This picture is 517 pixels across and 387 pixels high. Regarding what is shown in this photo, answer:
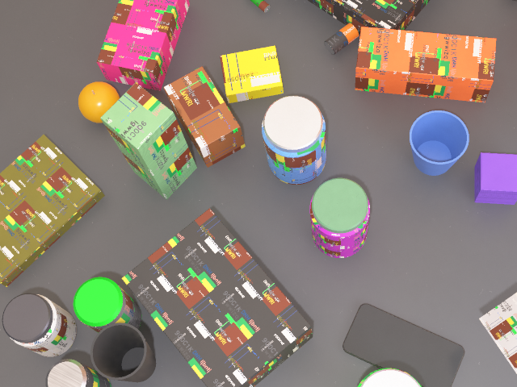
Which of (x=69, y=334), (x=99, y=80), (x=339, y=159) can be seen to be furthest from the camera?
(x=99, y=80)

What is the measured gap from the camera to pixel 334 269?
47.30 inches

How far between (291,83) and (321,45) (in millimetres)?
81

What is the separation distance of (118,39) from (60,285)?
0.39m

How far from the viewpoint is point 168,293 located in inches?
44.25

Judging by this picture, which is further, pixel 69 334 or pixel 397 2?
pixel 397 2

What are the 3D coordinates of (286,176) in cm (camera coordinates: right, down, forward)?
(4.1, -2.5, 121.7)

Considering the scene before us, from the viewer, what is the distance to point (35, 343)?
3.613 feet

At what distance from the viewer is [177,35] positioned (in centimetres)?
134.4

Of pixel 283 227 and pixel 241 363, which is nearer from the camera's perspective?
pixel 241 363

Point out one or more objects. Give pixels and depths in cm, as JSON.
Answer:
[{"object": "can", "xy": [105, 305], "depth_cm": 108.7}]

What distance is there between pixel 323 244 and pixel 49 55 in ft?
1.84

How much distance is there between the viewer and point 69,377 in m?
1.05

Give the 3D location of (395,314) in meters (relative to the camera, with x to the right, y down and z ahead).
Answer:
(0.192, 0.171, 1.172)

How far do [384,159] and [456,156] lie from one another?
11.0 centimetres

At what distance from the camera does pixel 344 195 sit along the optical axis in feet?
3.61

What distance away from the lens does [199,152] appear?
127.2cm

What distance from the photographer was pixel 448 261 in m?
1.19
